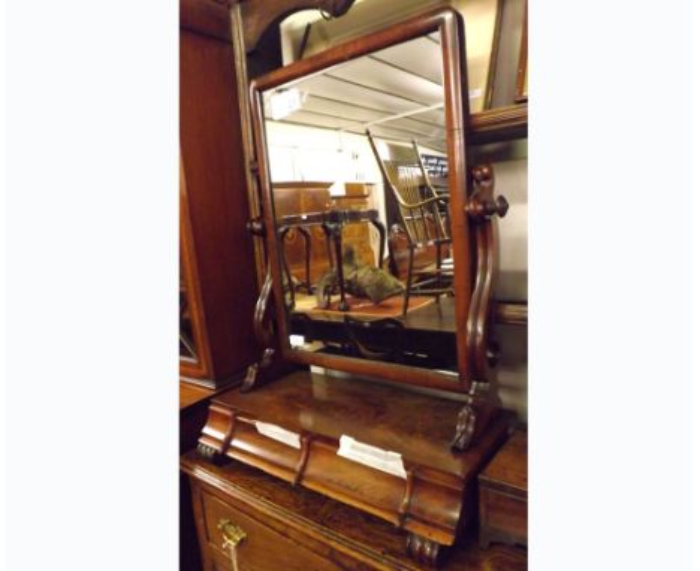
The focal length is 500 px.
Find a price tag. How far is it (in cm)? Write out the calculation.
Position in the image: (371, 456)
Edge pixels: (340, 444), (404, 470)
Size in pixels = sqrt((404 - 340)^2 + (470 - 444)^2) = 69 px
Real size ≈ 13.3 cm
Distance = focal length * real size / size in pixels = 500 * 13.3 / 69 = 96.4 cm
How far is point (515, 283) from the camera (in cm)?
108.8
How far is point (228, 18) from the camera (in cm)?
131.4
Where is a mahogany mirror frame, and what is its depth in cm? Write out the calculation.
Position in the image: (456, 190)
Edge pixels: (385, 378), (391, 26)
Size in pixels = sqrt((391 - 385)^2 + (378 - 26)^2) = 352 px
Real size ≈ 66.7 cm
Distance = focal length * real size / size in pixels = 500 * 66.7 / 352 = 94.7 cm
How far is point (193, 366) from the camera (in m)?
1.419
